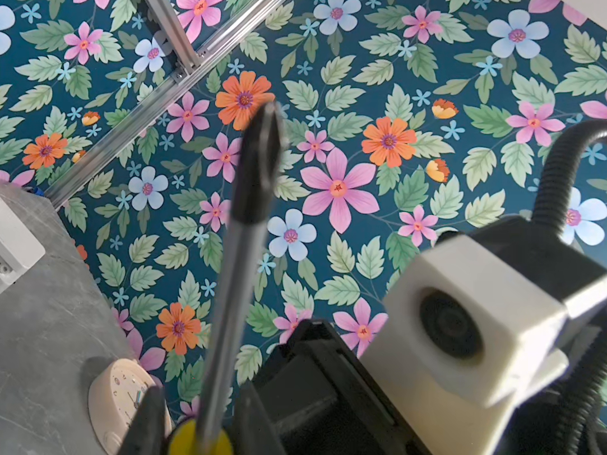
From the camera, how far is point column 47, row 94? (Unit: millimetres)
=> Maybe 505 millimetres.
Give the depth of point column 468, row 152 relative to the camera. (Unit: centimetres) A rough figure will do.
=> 72 centimetres or so.
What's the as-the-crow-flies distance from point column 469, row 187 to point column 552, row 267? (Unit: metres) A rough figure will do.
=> That's roughly 0.62 metres.
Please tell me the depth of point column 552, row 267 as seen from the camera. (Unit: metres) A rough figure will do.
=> The depth is 0.13 metres.
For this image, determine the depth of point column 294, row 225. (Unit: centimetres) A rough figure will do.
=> It's 70 centimetres away.
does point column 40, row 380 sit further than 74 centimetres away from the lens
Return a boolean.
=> False
